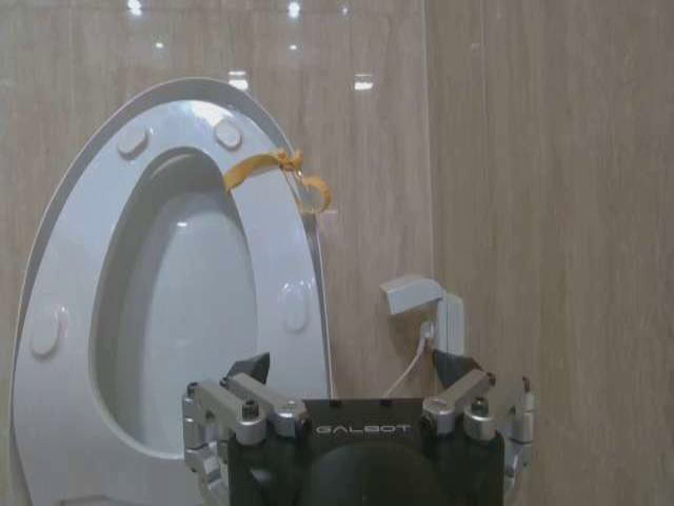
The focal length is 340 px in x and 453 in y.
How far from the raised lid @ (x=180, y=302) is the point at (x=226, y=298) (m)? 0.065 meters.
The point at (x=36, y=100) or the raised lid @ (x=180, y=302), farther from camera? The point at (x=36, y=100).
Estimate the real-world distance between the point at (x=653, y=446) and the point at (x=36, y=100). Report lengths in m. 1.041 meters.
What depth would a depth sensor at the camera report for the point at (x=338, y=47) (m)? 0.777 meters.
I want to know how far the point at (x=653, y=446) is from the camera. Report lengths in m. 0.287 meters.
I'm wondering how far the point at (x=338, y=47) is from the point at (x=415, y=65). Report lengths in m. 0.182 meters.
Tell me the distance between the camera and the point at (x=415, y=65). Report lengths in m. 0.792 meters.
